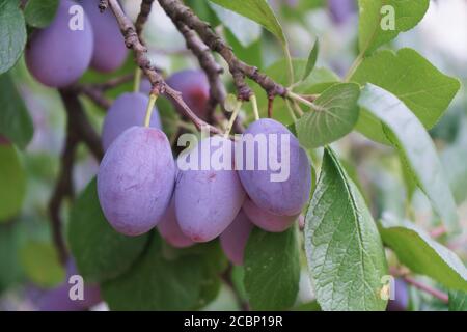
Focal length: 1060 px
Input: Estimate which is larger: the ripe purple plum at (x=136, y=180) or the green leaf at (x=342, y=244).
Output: Out of the ripe purple plum at (x=136, y=180) and the green leaf at (x=342, y=244), the one that is bigger in person is the green leaf.
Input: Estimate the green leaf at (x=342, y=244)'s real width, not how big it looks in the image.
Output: A gripper closing on the green leaf at (x=342, y=244) needs an opening of about 1.2 inches.
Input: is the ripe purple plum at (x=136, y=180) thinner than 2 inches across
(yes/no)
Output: yes
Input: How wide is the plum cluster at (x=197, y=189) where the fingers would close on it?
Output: For the plum cluster at (x=197, y=189), the width is 3.3 inches.
